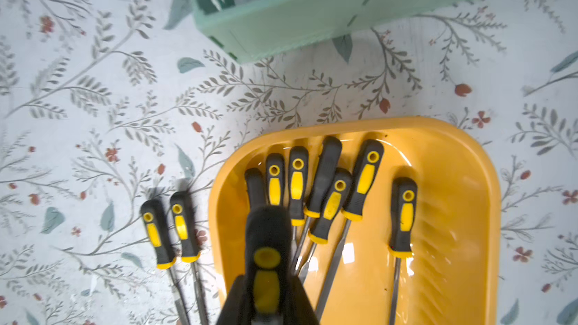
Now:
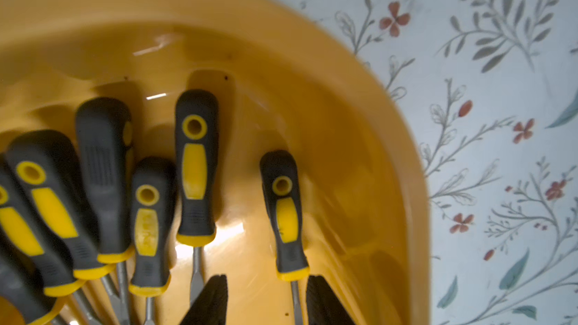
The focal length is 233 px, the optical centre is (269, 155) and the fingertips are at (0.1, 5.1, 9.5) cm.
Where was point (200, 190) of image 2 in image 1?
[365, 189]
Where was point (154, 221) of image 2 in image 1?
[338, 199]
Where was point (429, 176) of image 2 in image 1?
[500, 212]
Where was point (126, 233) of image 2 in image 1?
[322, 203]
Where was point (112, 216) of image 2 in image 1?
[321, 192]
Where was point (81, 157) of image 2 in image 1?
[316, 161]
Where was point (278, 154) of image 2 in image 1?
[407, 179]
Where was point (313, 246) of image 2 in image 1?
[415, 242]
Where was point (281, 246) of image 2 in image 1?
[398, 232]
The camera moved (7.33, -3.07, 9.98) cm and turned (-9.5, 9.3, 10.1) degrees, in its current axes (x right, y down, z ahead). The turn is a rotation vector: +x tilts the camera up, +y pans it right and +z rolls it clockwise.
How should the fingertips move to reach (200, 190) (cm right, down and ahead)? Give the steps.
Match in image 1: (365, 189)
Lens distortion: small
Corrected for the turn = (365, 189) rotated by (9.5, -9.3, -10.1) degrees = (324, 136)
Disparity in x = 324 − 200 = 124 px
Pixels from centre = 324 − 269 = 55 px
Depth = (focal length × move right − pixels from centre × move ahead) ÷ disparity = (233 × 7.33 − 55 × 9.98) ÷ 124 = (1707.89 − 548.9) ÷ 124 = 1158.99 ÷ 124 = 9.3 cm
Right of the camera = (x − centre x) × depth ÷ focal length = (200 − 269) × 9.3 ÷ 233 = -2.8 cm
Down from the camera = (y − centre y) × depth ÷ focal length = (190 − 155) × 9.3 ÷ 233 = 1.4 cm
Offset = (right, down, depth) − fingertips = (-2.8, 1.4, 9.3) − (0.1, 5.1, 9.5) = (-2.9, -3.7, -0.2) cm
Between the fingers? no
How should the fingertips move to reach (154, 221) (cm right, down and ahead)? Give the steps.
Match in image 1: (338, 199)
Lens distortion: small
Corrected for the turn = (338, 199) rotated by (9.5, -9.3, -10.1) degrees = (301, 150)
Disparity in x = 301 − 154 = 147 px
Pixels from centre = 301 − 269 = 32 px
Depth = (focal length × move right − pixels from centre × move ahead) ÷ disparity = (233 × 7.33 − 32 × 9.98) ÷ 147 = (1707.89 − 319.36) ÷ 147 = 1388.53 ÷ 147 = 9.4 cm
Right of the camera ≈ -4.7 cm
Down from the camera ≈ 2.5 cm
Offset = (right, down, depth) − fingertips = (-4.7, 2.5, 9.4) − (0.1, 5.1, 9.5) = (-4.8, -2.6, -0.1) cm
Between the fingers? no
